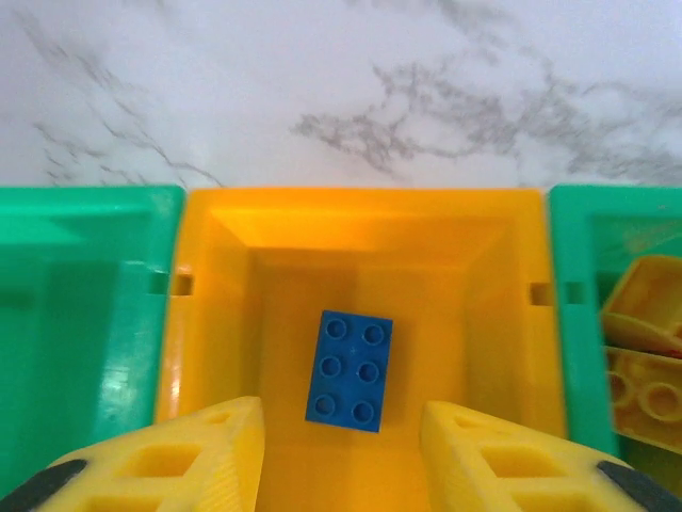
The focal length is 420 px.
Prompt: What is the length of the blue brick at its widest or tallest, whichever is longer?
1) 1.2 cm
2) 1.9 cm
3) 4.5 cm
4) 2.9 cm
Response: 3

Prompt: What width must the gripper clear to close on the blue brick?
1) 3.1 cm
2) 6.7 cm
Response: 1

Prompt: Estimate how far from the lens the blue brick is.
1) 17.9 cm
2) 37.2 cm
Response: 1

